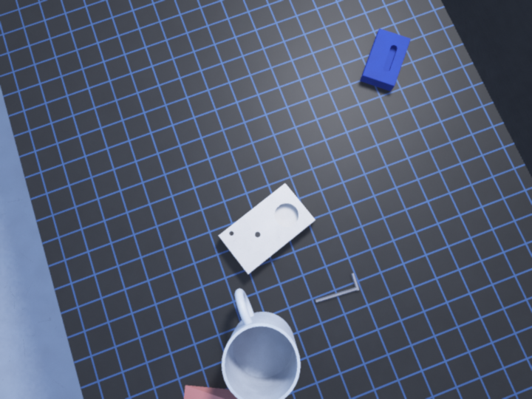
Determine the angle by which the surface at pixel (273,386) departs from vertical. 0°
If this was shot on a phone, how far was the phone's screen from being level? 10°
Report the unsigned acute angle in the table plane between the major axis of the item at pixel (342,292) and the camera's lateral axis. 17°
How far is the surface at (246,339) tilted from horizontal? 0°
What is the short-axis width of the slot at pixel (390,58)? 1 cm
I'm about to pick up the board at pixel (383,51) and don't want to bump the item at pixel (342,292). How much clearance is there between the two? 25 cm
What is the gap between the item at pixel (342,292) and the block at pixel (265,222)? 8 cm
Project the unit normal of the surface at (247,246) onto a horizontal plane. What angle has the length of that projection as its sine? 0°
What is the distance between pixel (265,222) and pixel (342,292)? 13 cm
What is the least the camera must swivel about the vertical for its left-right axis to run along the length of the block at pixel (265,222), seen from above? 38°
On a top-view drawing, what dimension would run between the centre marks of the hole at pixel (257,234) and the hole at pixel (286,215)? 4 cm
